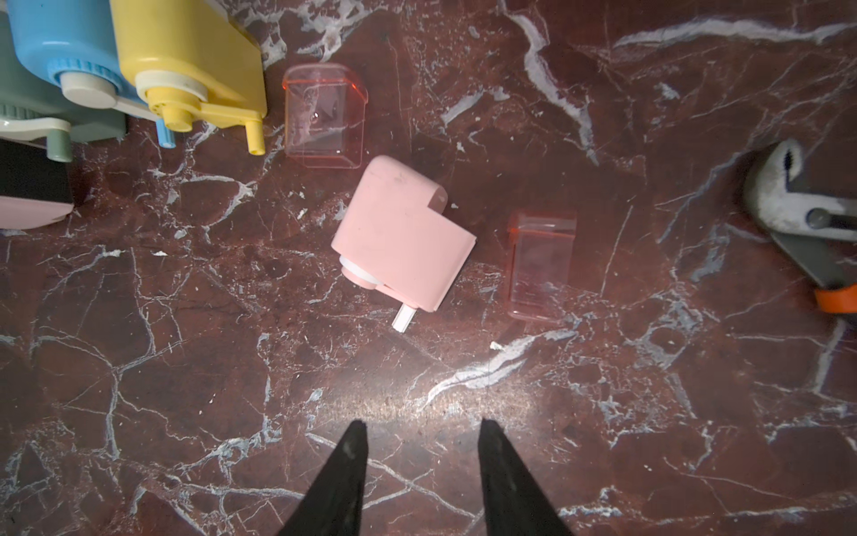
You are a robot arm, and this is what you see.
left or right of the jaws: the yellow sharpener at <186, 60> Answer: Left for the yellow sharpener at <186, 60>.
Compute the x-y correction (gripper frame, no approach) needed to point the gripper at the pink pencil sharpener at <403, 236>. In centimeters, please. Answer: You'd move 1.2cm left and 2.3cm up.
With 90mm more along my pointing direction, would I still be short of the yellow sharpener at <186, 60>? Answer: Yep
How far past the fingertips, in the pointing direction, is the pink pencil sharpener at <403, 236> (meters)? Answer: 0.101m ahead.
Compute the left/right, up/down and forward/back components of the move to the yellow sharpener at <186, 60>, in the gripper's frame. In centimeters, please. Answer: You'd move 14.1cm left, 10.9cm up and 14.6cm forward.
